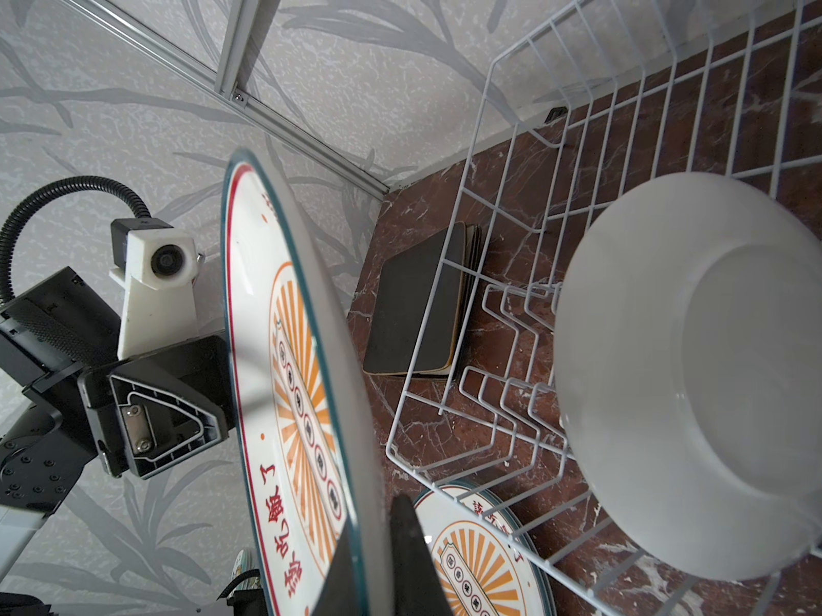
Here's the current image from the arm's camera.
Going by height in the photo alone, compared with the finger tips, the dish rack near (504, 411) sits higher.
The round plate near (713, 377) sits 0.169 m from the gripper's fingertips.
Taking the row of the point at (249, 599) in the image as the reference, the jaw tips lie above it.
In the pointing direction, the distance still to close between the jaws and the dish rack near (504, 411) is 0.237 m.
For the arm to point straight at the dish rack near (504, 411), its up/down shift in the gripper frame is 0.183 m down.
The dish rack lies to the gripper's right.
